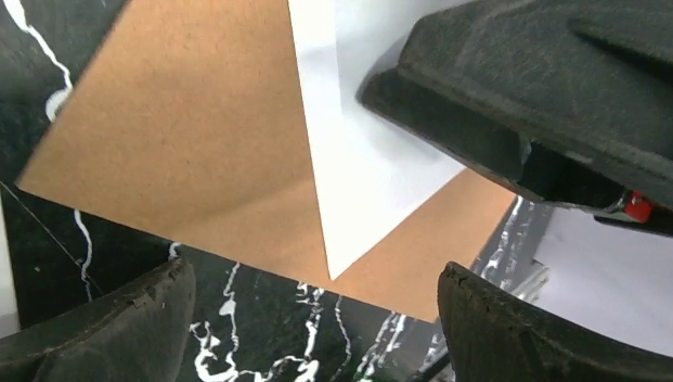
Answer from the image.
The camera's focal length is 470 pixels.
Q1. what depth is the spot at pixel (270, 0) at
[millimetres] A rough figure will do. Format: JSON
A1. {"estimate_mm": 128}

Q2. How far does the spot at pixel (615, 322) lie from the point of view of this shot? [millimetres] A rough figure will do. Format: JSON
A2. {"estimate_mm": 517}

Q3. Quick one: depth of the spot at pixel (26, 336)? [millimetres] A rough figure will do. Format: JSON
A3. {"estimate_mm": 82}

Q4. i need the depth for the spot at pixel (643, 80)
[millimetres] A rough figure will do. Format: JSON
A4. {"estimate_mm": 102}

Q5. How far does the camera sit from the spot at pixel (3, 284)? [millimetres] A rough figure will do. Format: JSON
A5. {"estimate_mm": 108}

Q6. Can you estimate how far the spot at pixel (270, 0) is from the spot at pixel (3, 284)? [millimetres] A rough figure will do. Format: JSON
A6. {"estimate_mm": 98}

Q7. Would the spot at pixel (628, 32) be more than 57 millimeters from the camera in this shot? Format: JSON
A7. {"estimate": true}

